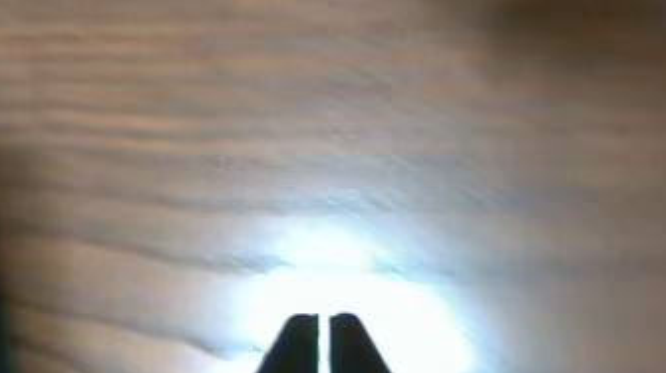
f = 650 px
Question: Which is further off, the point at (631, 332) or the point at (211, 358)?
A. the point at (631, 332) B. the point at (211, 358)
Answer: B

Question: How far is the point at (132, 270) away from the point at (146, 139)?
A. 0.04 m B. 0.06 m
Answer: A

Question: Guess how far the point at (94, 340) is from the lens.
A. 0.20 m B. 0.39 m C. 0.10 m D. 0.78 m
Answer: A

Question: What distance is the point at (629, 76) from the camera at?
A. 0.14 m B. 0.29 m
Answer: A

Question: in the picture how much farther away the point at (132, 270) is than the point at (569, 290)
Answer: 0.03 m.

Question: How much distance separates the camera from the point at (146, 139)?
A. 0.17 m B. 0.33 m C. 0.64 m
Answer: A

